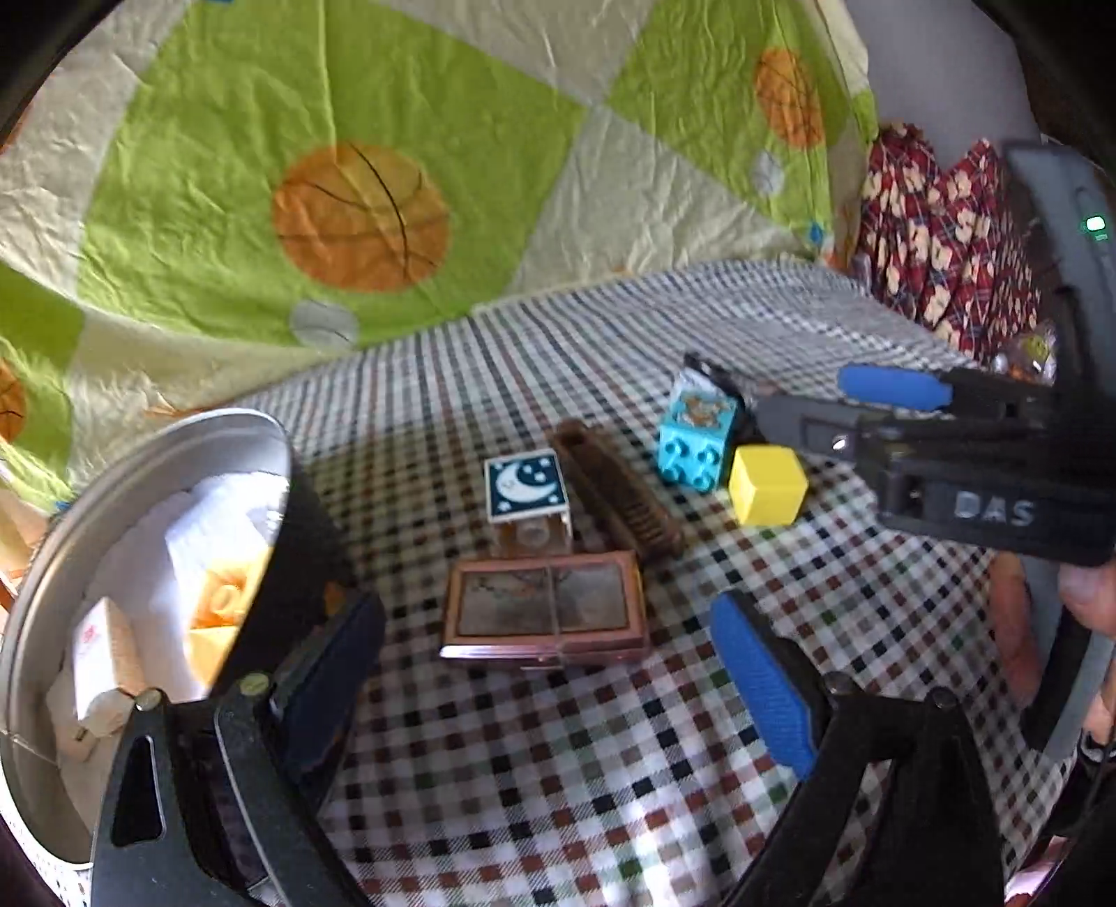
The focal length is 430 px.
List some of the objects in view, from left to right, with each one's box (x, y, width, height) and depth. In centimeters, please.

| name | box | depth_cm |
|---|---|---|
| pink rectangular case | [440, 551, 209, 119] | 14.4 |
| moon picture block | [484, 448, 88, 109] | 16.4 |
| teal toy block | [657, 391, 80, 102] | 19.1 |
| yellow cube | [729, 445, 79, 81] | 16.6 |

